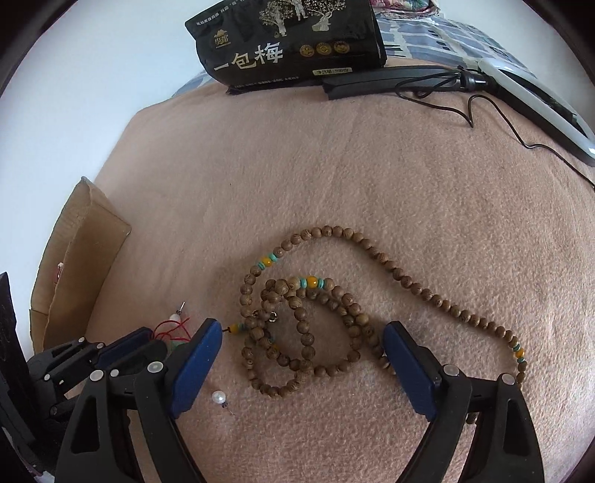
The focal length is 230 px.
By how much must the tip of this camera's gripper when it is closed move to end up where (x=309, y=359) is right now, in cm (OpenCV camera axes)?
(0.4, 1.5, -2.1)

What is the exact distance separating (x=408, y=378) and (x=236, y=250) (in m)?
0.126

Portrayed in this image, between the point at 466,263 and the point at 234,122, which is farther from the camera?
the point at 234,122

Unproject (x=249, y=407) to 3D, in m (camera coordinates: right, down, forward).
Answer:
(-0.028, 0.085, 0.108)

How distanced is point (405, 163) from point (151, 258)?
0.729ft

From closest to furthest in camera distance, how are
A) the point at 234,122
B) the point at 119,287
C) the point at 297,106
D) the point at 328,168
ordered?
the point at 328,168 < the point at 119,287 < the point at 297,106 < the point at 234,122

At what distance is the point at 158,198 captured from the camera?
0.207 metres

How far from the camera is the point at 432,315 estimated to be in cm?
10.1

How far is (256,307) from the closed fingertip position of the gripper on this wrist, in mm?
28

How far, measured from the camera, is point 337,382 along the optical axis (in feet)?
0.337

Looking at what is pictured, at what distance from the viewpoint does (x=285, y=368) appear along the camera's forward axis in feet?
0.367

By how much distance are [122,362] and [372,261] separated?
0.174 m

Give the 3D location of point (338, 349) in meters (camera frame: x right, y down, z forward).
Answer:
(0.020, 0.047, 0.109)

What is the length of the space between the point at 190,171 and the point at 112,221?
0.336 ft

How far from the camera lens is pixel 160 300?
0.154 m

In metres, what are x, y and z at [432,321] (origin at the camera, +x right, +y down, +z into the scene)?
(0.068, 0.033, 0.100)

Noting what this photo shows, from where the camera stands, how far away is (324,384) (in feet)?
0.340

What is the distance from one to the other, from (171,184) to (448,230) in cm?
25.4

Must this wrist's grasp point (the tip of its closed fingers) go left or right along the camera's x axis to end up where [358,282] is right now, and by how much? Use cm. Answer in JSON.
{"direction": "right", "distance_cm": 3.1}

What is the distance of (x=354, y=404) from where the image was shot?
96 millimetres

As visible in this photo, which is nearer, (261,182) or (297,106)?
(261,182)

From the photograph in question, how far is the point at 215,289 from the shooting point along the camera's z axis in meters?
0.143

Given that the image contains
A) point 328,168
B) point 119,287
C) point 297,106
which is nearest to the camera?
point 328,168

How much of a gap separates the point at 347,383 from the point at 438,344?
0.050 metres

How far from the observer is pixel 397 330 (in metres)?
0.094

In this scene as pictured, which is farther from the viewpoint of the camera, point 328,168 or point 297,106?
point 297,106

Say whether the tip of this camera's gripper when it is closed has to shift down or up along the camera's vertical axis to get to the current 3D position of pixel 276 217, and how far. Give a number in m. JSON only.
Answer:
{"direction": "up", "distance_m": 0.064}
